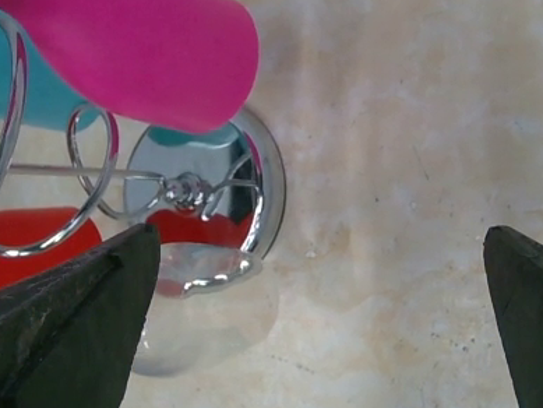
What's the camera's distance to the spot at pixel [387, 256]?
about 36.2 centimetres
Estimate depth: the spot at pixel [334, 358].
about 38.2 centimetres
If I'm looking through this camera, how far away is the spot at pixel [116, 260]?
about 12.5 centimetres
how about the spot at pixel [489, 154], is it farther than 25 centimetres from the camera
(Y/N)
Y
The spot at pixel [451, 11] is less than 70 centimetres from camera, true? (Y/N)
Y
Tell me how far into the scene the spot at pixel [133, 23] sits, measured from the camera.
about 24.8 centimetres
